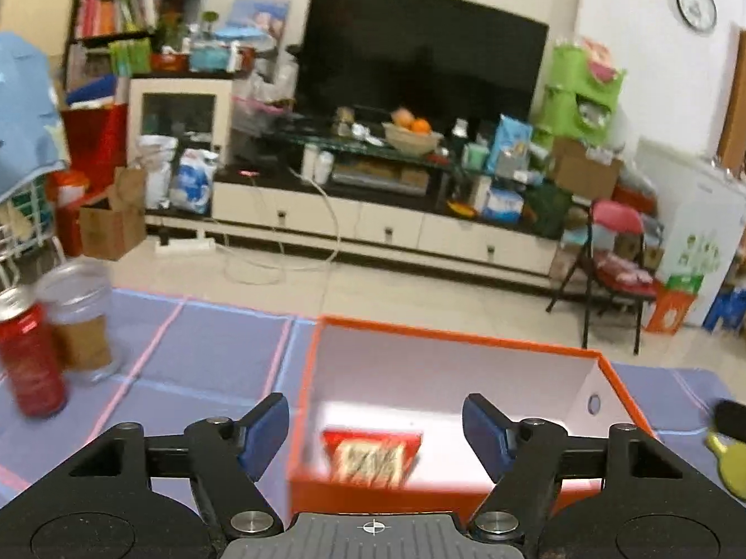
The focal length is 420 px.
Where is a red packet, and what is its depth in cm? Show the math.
Location: (371, 456)
Edge pixels: (326, 456), (415, 461)
Apparent size = √((415 - 326)² + (461 - 456)²) = 89 px
True size ≈ 7.3 cm
Depth = focal length × true size / apparent size = 420 × 7.3 / 89 = 34.4 cm
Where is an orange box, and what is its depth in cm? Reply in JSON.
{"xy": [460, 493], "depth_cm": 21.9}
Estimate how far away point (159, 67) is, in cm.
132.4
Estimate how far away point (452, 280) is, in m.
1.659
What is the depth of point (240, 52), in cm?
139.0
